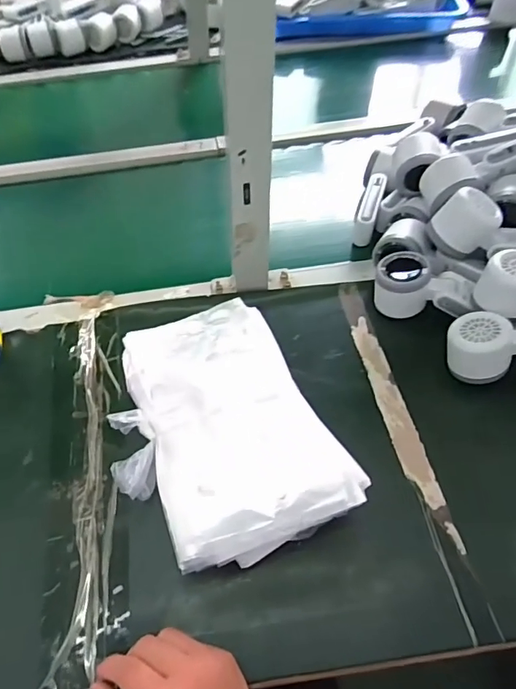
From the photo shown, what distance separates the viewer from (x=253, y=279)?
1.910 feet

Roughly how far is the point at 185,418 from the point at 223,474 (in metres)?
0.06

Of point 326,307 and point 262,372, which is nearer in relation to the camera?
point 262,372

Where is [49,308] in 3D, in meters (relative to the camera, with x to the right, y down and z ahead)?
(-0.267, -0.040, 0.594)

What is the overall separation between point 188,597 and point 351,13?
3.813 feet

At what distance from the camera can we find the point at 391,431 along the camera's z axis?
490 millimetres

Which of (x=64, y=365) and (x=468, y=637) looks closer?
(x=468, y=637)

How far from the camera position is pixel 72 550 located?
15.88 inches

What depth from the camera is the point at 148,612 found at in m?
0.37

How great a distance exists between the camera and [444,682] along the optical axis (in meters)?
1.07

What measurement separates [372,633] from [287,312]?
1.134ft

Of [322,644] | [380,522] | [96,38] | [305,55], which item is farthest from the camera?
[305,55]

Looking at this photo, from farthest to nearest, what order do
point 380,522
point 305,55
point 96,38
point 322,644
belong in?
point 305,55 → point 96,38 → point 380,522 → point 322,644

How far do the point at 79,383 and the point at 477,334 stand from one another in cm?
42.1

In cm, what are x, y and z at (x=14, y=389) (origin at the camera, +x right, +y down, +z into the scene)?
(-27.4, 5.5, 51.2)

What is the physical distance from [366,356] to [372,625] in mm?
276

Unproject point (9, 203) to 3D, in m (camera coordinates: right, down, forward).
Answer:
(-0.716, -0.390, 1.361)

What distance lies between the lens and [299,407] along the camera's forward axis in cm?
44.6

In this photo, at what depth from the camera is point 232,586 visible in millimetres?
383

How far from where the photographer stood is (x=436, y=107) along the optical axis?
2.625ft

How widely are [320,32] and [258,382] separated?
0.97 metres

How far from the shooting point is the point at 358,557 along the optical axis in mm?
412

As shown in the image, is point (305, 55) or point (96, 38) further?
point (305, 55)
